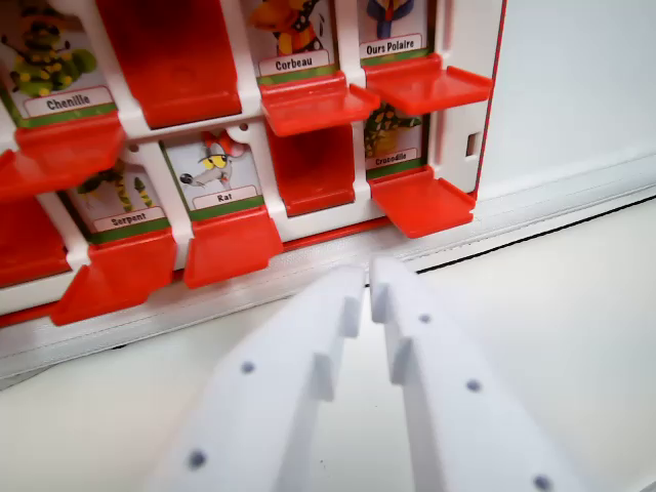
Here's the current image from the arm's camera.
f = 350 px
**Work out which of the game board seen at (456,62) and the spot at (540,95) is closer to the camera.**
the game board seen at (456,62)

